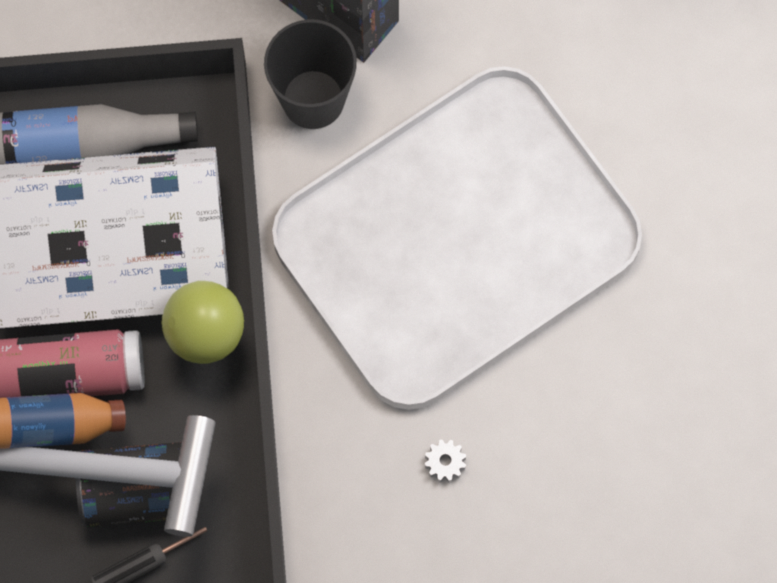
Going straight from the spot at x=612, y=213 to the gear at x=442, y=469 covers 0.32 m.
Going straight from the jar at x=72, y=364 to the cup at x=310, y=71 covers 0.40 m.
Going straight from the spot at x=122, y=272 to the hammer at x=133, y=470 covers 0.21 m.
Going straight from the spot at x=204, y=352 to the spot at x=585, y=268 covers 0.40 m.
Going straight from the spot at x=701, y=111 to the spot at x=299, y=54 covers 0.41 m.
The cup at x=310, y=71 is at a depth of 2.77 m.
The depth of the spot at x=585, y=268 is 2.72 m.
